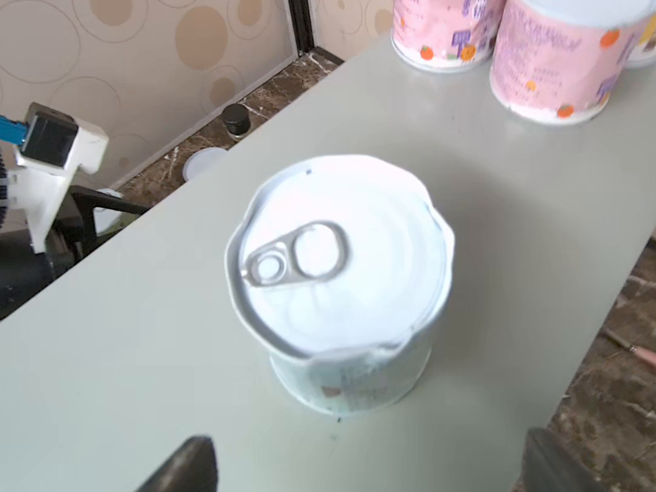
> Tell me the distance from the viewpoint to the point at (309, 112). Round it.
26cm
> What distance separates the point at (524, 256) from the camera? Round it.
19cm
> Compare the depth of the point at (412, 259) and the point at (216, 331). Which is farther?
the point at (216, 331)
> Checking: how far is the point at (588, 316) from my camera right now? Round it.
17cm
> Give me the difference in range between the point at (273, 128) and the point at (311, 345), the first being farther. Round it.
13cm
> Distance from the point at (309, 112) to the point at (216, 331)? Round it.
14cm
